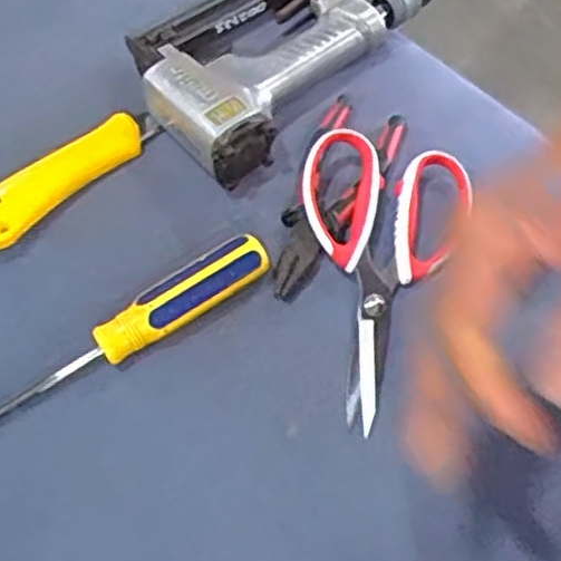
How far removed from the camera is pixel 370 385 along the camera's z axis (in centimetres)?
45.3

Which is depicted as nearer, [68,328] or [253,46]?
[68,328]

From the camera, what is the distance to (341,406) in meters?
0.455

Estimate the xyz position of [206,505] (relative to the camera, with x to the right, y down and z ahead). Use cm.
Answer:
(-4.2, 12.7, 43.5)

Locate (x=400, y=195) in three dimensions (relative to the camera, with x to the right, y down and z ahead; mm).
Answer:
(77, -54, 493)

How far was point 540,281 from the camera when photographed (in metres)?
0.266

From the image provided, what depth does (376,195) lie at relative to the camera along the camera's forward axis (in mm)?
486

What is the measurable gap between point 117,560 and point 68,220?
213 mm

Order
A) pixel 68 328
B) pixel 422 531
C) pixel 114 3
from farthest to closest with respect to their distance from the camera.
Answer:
pixel 114 3 > pixel 68 328 > pixel 422 531

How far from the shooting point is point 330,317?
1.565 feet

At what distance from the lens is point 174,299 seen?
0.451 metres

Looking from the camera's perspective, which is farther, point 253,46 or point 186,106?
point 253,46

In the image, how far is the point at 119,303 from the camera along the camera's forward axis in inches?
18.80

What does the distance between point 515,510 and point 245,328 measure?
185 millimetres

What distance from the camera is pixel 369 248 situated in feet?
1.572

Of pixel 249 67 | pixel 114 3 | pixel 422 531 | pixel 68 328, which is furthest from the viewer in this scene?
pixel 114 3

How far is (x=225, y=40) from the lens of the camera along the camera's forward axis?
1.845 feet

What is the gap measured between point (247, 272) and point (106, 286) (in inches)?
3.58

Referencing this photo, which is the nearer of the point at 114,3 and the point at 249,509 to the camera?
the point at 249,509

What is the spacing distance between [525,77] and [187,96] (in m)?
1.286

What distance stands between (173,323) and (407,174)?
0.587 feet

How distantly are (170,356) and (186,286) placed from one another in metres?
0.044

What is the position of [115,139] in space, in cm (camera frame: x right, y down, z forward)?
(-11.1, -9.5, 51.7)
